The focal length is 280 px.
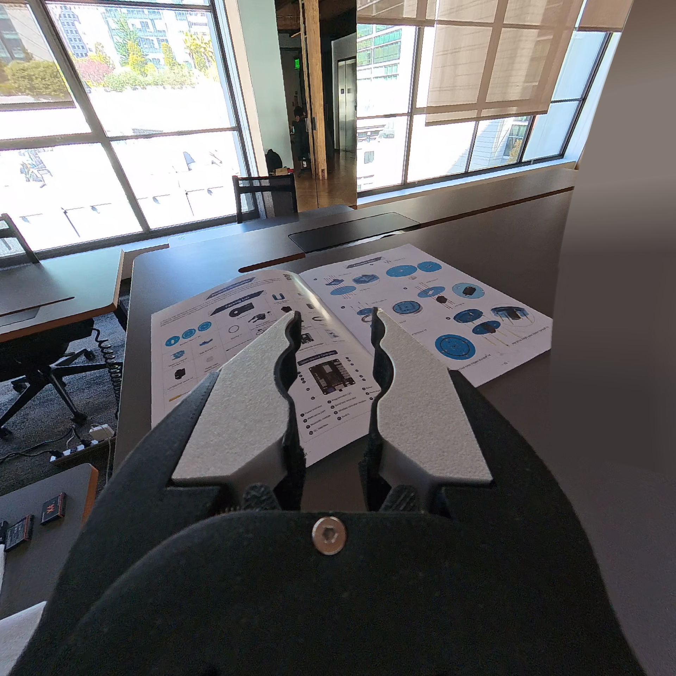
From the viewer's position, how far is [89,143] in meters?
2.44

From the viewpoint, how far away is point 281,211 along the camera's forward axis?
2.08 m

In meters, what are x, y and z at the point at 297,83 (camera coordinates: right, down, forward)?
(-0.352, -2.227, 2.479)

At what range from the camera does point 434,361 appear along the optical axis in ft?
0.32

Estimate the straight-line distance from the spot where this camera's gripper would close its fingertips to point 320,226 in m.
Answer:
0.49

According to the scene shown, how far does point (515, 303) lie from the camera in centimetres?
34.9

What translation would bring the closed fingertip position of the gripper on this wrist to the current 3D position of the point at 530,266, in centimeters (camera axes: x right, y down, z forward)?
(28.6, -9.1, 26.7)

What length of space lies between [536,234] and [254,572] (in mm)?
631

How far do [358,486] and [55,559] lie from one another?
0.76 meters

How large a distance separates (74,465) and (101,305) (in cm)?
91.5

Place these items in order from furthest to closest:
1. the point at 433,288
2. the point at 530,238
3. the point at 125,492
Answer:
the point at 530,238 > the point at 433,288 > the point at 125,492

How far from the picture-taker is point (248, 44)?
2115mm

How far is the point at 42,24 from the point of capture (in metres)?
2.01

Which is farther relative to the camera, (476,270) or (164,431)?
(476,270)

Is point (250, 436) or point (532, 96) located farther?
point (532, 96)

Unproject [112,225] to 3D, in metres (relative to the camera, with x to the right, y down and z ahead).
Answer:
(-2.244, -1.125, 2.827)

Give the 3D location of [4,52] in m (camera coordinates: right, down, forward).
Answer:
(-2.362, -2.016, 2.006)

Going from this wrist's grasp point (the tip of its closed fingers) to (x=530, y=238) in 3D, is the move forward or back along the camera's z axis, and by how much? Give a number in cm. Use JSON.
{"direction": "forward", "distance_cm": 34.3}

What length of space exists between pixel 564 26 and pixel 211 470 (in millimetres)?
6186

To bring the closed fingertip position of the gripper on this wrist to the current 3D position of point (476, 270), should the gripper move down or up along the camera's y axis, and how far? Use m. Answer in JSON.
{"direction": "up", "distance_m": 0.086}

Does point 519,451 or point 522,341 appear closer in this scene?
point 519,451

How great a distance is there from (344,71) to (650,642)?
3.38 m

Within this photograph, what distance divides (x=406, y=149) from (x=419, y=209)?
3940 mm

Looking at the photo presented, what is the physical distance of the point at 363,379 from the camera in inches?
9.82

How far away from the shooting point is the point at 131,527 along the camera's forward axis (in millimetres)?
55

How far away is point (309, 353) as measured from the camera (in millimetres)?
271

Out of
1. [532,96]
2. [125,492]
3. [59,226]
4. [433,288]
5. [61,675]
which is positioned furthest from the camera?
[532,96]
